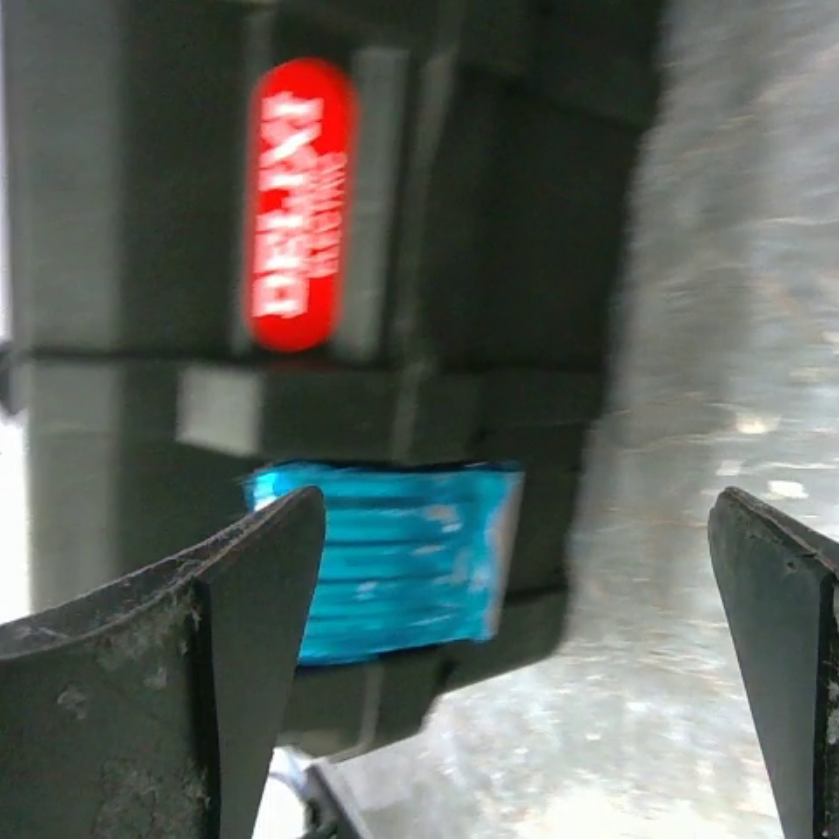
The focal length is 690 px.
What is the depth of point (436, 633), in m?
0.24
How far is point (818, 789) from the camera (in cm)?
9.7
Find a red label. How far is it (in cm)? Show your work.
Position in the image: (303, 121)
Edge pixels: (292, 352), (307, 61)
Size in the image = √((307 − 292)² + (352 − 61)²) = 291 px
Actual size ≈ 8.1 cm
Distance = focal length × actual size ÷ size in the image = 690 × 8.1 ÷ 291 = 19.2 cm
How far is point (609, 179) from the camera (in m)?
0.27
